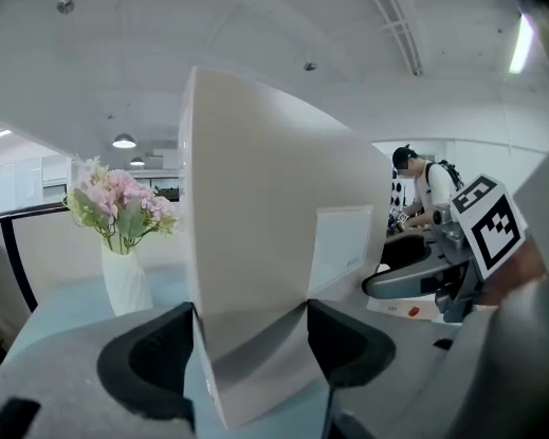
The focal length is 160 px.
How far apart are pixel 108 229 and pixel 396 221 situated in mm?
1764

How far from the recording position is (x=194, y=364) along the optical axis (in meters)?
0.189

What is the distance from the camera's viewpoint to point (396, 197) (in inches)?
166.11

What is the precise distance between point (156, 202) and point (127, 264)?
11.1cm

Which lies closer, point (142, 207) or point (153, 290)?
point (142, 207)

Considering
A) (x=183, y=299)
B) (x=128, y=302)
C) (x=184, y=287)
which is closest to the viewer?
(x=128, y=302)

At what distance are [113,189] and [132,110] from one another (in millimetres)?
5028

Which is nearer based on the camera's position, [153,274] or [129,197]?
[129,197]

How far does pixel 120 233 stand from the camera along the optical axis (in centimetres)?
15.7

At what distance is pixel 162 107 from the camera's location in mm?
3024

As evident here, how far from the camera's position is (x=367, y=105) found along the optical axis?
2.736 meters

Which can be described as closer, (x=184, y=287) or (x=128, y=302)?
(x=128, y=302)

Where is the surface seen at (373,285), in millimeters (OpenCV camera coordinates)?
(106, 67, 151)

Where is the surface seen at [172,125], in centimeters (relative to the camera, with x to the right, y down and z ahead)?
(-311.0, -306.3, 399.6)

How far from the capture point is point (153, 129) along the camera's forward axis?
3.833 metres

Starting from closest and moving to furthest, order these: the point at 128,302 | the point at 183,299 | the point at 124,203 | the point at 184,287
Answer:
the point at 124,203
the point at 128,302
the point at 183,299
the point at 184,287

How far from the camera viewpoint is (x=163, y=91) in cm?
250.5

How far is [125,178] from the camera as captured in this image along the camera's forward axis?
0.156 metres

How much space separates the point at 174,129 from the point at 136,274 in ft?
19.543

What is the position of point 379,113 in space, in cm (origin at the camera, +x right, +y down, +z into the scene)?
(215.4, -208.9, 264.4)

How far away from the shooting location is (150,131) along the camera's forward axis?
3.886m

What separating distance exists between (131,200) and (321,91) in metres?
4.592

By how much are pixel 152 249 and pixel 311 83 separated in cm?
440.5
